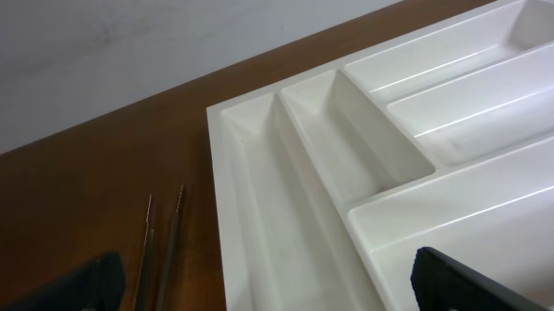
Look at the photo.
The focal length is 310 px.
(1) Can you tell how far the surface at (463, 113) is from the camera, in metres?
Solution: 0.323 metres from the camera.
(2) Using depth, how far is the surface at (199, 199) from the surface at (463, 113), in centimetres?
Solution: Straight line: 29.9 centimetres.
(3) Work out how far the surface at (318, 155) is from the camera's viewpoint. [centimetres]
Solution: 34.3 centimetres.
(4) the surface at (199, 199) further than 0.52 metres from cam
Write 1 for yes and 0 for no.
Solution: 0
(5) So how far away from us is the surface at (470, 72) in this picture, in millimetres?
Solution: Estimated at 306 millimetres.
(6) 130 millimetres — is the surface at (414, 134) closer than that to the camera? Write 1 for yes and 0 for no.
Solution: 0
